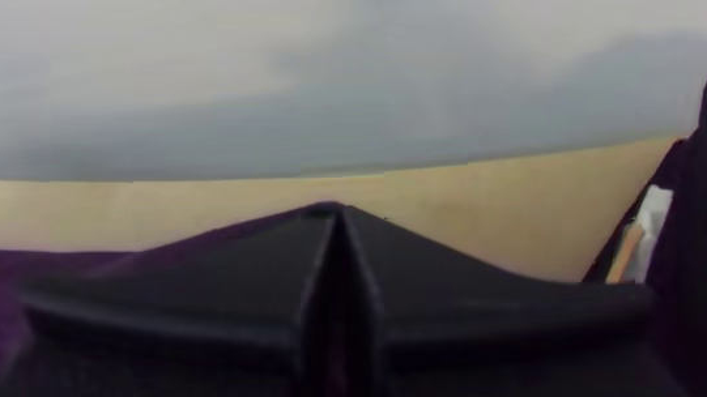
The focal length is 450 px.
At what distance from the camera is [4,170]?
0.412m

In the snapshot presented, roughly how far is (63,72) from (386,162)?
29.1 cm

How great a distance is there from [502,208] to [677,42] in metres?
0.220

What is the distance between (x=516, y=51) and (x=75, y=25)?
33.5 centimetres

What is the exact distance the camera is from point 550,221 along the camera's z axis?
0.938 ft

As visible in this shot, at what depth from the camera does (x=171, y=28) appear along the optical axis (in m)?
0.280

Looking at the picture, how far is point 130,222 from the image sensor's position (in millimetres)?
336

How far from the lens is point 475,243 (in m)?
0.289

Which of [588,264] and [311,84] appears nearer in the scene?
[588,264]

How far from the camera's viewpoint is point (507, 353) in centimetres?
4.1

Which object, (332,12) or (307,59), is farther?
(307,59)

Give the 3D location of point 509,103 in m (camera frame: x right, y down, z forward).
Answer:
(0.128, -0.074, 0.346)

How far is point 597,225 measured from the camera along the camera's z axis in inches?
10.93

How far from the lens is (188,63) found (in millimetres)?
305

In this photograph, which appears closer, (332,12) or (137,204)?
(332,12)

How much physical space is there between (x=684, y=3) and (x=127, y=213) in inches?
19.34

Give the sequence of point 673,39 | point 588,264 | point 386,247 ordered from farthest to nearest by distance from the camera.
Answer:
point 673,39
point 588,264
point 386,247

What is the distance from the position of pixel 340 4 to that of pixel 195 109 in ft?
0.491

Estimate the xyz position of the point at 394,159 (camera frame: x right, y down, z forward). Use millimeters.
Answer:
(35, -33, 392)

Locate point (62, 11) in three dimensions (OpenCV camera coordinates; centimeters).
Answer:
(-21.8, -12.7, 26.0)

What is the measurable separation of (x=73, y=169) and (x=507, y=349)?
47.4cm

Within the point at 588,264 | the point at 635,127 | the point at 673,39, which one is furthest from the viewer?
the point at 635,127

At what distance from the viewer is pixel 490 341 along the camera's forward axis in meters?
0.040
